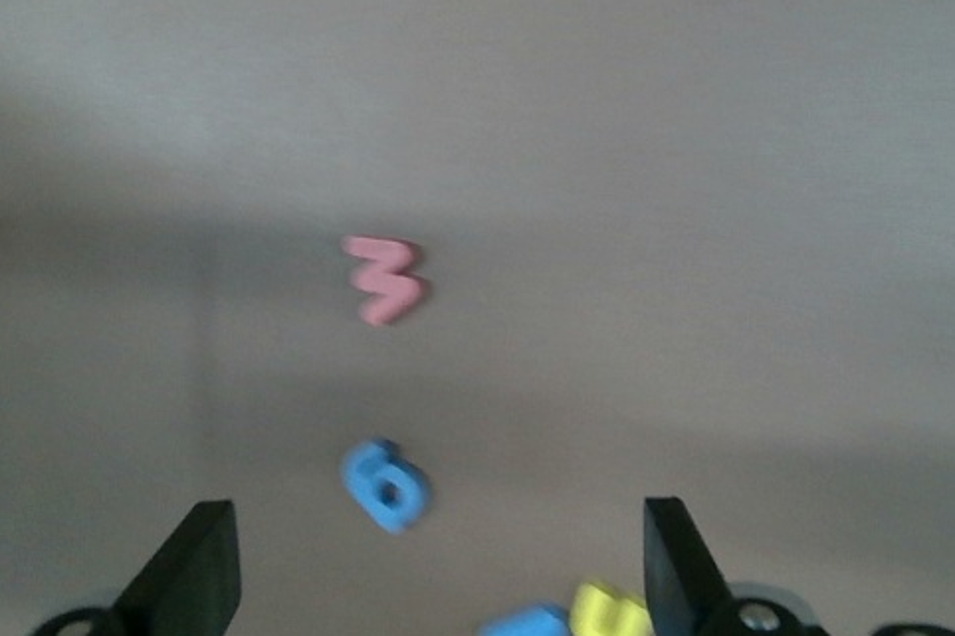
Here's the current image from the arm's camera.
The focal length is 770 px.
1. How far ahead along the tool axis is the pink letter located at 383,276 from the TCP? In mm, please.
Roughly 148 millimetres ahead of the tips.
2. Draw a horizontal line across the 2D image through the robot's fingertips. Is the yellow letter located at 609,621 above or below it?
The yellow letter located at 609,621 appears below the robot's fingertips in the 2D image.
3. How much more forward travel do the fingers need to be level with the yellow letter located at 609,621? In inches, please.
4.5 inches or so.
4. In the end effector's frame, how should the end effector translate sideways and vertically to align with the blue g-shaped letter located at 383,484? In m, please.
Shift 0.031 metres to the left and 0.056 metres down.
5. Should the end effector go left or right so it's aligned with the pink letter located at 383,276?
The pink letter located at 383,276? left.
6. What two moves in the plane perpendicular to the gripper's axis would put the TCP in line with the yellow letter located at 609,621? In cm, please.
The in-plane displacement from the gripper axis to the yellow letter located at 609,621 amounts to 5.6 centimetres to the right and 9.9 centimetres down.
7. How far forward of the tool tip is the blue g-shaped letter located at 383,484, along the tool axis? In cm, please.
About 13.7 centimetres.
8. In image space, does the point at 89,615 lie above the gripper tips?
No.
